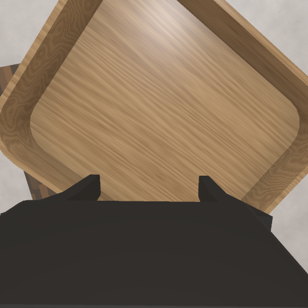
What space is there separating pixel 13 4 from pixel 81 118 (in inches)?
5.77

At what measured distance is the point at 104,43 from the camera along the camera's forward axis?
0.24m

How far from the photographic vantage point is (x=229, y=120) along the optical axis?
0.25m

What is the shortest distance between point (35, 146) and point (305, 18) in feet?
1.16

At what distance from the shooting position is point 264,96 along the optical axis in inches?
9.55

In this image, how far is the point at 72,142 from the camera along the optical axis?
26.5 centimetres

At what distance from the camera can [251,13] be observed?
23.1cm

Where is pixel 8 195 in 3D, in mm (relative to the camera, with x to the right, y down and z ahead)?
(-198, 56, 290)

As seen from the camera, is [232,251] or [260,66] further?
[260,66]

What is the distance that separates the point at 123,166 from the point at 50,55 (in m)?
0.14

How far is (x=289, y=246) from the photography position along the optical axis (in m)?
0.29

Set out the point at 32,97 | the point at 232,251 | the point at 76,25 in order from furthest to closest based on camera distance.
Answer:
the point at 32,97 → the point at 76,25 → the point at 232,251

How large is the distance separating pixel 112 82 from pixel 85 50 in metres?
0.05

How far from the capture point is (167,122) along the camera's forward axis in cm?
25.5

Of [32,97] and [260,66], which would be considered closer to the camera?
[260,66]

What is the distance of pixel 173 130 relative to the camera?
0.26m

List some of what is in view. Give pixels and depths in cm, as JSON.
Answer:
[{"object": "bin", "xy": [162, 104], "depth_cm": 25.1}]

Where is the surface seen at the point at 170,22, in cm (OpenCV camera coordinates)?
(1.9, -15.0, 23.2)
